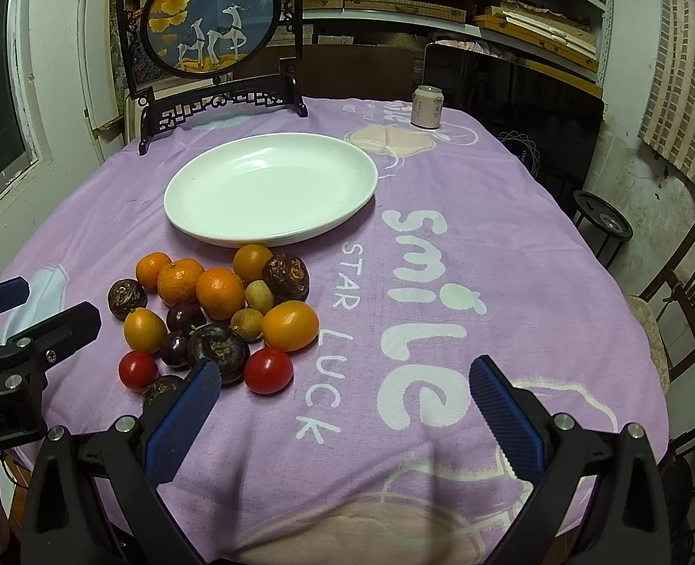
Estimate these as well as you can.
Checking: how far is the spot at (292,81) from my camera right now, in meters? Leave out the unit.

0.564

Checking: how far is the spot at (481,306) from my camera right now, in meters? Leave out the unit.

0.239

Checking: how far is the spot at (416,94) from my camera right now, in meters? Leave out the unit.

0.527

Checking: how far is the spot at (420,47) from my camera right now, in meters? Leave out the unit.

1.000

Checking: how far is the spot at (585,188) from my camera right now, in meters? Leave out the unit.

1.172

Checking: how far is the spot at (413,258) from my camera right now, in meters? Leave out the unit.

0.279

